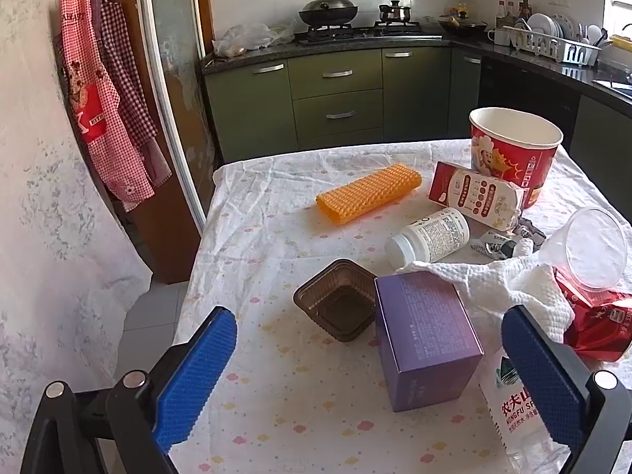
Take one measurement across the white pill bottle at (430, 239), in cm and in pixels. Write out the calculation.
Real size ≈ 9.0 cm
Endpoints: (388, 258), (467, 223)
Size in pixels = sqrt((467 - 388)^2 + (258 - 223)^2) = 86 px
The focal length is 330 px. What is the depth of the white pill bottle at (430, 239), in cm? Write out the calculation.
Distance from the camera = focal length * real size / size in pixels = 330 * 9.0 / 86 = 34.5 cm
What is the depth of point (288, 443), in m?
0.197
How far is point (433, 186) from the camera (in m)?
0.408
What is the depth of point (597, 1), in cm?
98.7
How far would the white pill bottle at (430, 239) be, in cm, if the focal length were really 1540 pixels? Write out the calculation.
Distance from the camera = focal length * real size / size in pixels = 1540 * 9.0 / 86 = 161.2 cm
